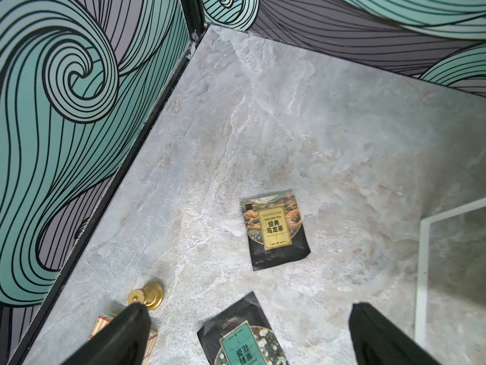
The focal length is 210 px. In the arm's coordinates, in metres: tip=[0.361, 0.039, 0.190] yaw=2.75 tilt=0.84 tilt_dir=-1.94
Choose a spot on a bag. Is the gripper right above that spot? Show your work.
Bag: at (270, 212)
Going straight down, the gripper lands at: (252, 293)
Gap right in the picture ≈ 0.026 m
Gap up in the picture ≈ 0.096 m
Picture right, in the arm's axes = (cos(yaw), sin(yaw)) = (cos(2.75), sin(2.75)) = (-0.924, 0.382)
Picture up, in the arm's axes = (-sin(yaw), cos(yaw)) = (-0.382, -0.924)
Move = gap right · picture right + gap up · picture up = 0.026 · (-0.924, 0.382) + 0.096 · (-0.382, -0.924) = (-0.061, -0.079) m
Goal = tip + move = (0.361, 0.039) + (-0.061, -0.079) = (0.300, -0.040) m
Distance to move = √((-0.061)² + (-0.079)²) = 0.100 m
Lined up (within 0.02 m)? 0.100 ≥ 0.02, so no
